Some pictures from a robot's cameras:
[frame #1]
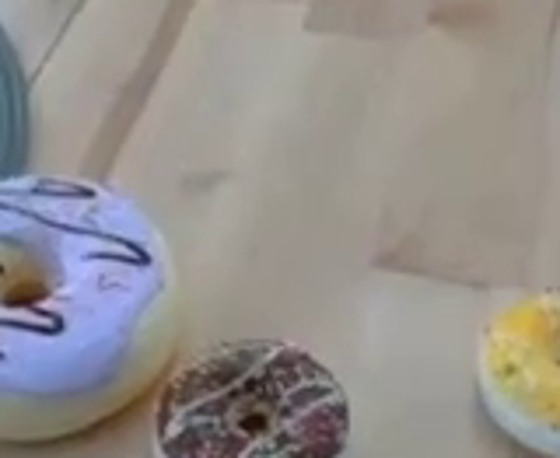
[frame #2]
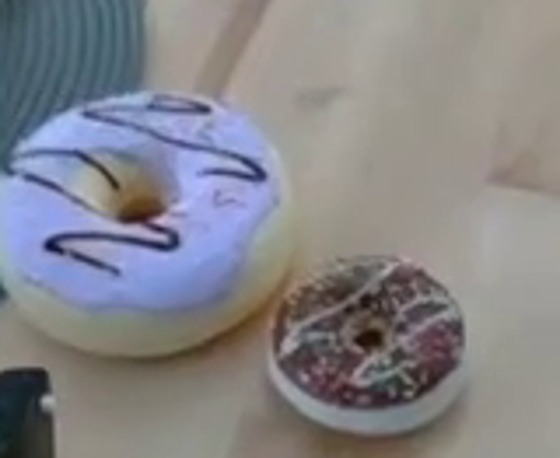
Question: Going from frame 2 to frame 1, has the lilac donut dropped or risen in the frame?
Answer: Dropped

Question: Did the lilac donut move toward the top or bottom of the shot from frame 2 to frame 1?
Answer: Bottom

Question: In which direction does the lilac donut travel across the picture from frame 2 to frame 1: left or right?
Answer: Left

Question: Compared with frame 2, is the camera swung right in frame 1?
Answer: Yes

